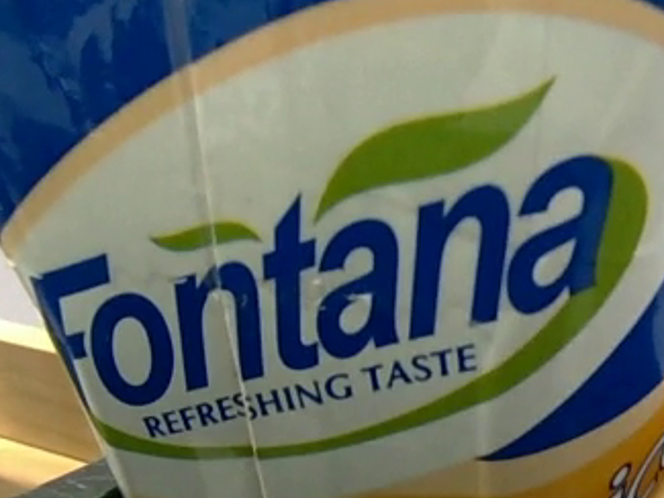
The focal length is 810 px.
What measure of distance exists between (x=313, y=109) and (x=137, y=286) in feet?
0.07

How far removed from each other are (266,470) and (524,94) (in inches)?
1.60

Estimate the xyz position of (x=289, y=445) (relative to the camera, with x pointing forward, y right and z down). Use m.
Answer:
(0.071, -0.004, 0.017)

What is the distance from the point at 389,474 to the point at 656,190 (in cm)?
3.4

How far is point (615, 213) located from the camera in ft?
0.20

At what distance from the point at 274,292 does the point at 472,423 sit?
2.1cm

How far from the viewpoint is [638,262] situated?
6.3cm

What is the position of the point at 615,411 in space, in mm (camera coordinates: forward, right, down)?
(70, 26, 15)

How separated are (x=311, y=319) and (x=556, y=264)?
2.0 cm

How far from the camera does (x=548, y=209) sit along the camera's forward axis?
59 millimetres

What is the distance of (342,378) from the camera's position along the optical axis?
0.07 m

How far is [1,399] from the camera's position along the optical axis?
14.35 inches

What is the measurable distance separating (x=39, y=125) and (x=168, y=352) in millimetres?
20

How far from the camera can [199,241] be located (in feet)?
0.21

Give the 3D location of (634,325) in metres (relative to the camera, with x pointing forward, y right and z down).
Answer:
(0.066, 0.026, 0.006)

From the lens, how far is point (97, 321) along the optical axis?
0.07m

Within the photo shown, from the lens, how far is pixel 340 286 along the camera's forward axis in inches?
2.47

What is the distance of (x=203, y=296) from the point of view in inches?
2.58
